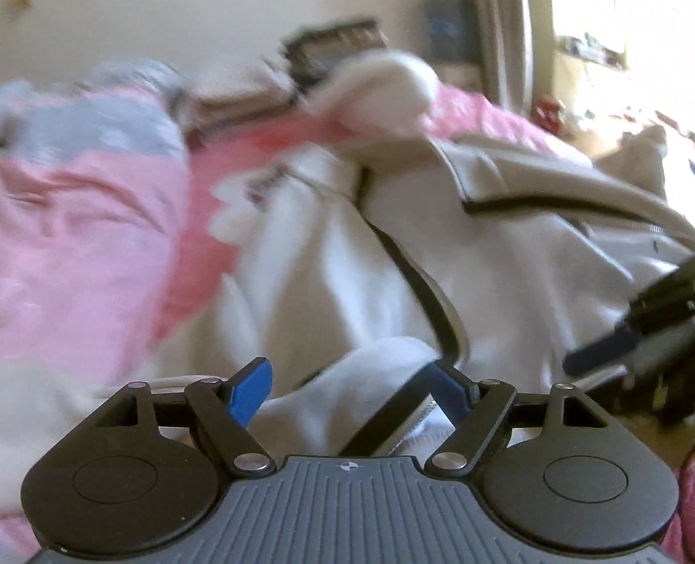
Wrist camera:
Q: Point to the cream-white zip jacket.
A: (505, 270)
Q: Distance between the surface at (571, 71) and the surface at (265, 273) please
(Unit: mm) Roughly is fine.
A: Around 2047 millimeters.
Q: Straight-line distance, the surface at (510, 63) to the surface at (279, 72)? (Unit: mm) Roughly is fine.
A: 1252 millimeters
